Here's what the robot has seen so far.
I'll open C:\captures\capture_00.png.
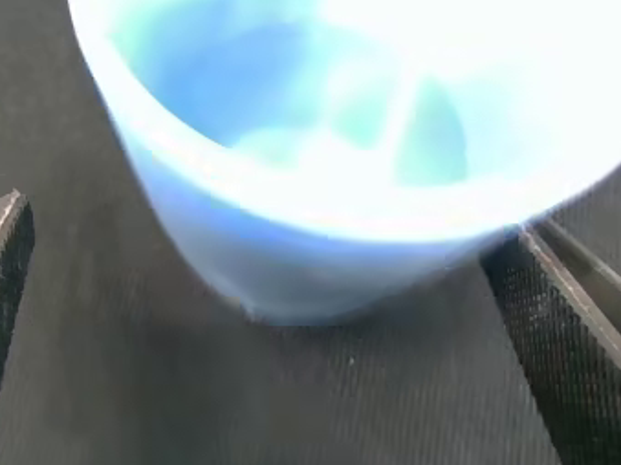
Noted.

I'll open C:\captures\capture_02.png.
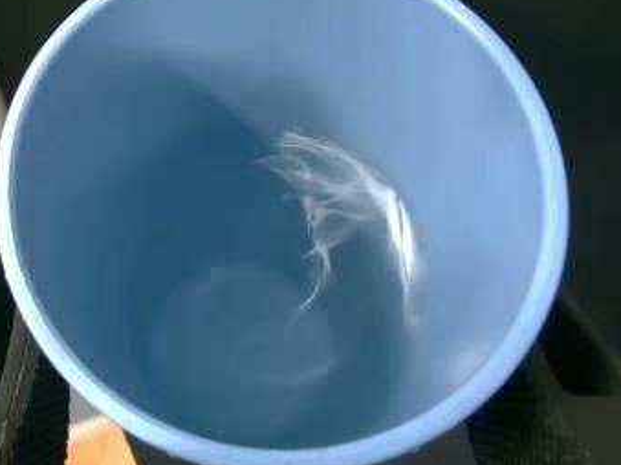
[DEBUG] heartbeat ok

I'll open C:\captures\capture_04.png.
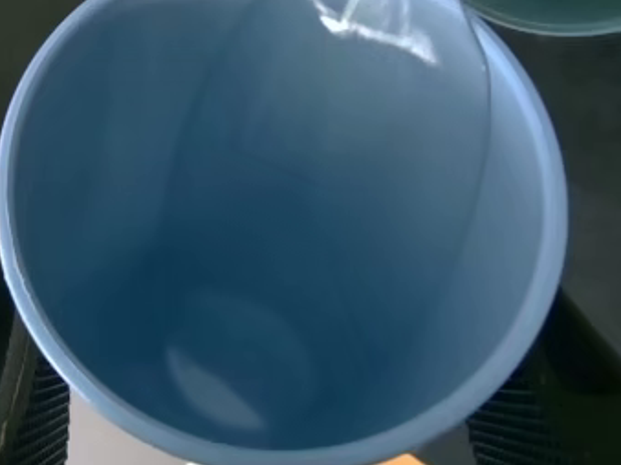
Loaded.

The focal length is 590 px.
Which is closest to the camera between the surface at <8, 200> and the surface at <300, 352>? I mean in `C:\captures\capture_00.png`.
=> the surface at <8, 200>
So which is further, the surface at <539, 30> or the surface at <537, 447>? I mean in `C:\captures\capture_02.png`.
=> the surface at <539, 30>
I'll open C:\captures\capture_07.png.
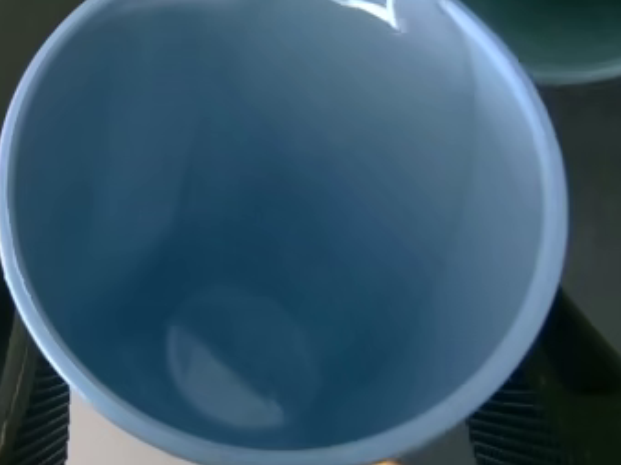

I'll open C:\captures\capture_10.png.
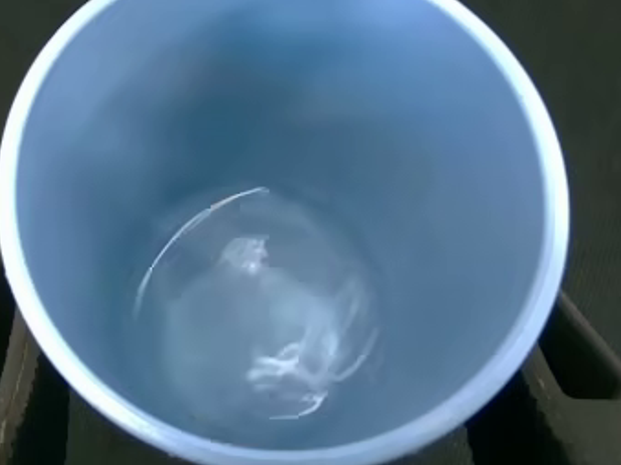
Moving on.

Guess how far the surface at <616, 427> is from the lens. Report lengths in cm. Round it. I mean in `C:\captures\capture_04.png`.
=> 8 cm
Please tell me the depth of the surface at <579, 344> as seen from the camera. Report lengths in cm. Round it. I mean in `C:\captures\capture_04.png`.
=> 9 cm
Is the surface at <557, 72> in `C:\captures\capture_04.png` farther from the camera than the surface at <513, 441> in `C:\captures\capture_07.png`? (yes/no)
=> yes
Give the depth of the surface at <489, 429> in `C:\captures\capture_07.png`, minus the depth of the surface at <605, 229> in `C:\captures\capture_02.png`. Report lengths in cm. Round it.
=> -18 cm
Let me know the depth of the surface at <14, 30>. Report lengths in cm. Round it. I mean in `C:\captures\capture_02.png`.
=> 43 cm
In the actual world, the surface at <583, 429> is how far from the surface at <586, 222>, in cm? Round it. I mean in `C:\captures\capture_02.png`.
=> 22 cm
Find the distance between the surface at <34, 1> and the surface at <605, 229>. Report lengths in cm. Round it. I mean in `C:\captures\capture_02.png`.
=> 41 cm
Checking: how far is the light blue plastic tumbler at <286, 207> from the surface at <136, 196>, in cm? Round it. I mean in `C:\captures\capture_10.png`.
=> 3 cm
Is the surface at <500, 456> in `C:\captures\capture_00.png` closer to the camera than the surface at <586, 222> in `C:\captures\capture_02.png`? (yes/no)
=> yes
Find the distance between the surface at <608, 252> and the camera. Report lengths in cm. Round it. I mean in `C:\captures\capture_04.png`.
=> 26 cm
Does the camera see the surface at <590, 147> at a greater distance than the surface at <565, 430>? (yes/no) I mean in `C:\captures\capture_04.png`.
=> yes
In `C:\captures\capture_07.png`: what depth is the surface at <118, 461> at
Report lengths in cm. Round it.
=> 38 cm
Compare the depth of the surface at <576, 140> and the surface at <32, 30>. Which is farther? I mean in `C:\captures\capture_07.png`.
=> the surface at <32, 30>
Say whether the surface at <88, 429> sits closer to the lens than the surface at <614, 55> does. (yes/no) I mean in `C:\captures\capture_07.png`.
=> no
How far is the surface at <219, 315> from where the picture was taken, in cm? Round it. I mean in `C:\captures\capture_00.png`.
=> 15 cm
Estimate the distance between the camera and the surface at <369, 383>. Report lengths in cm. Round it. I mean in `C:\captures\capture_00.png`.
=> 15 cm
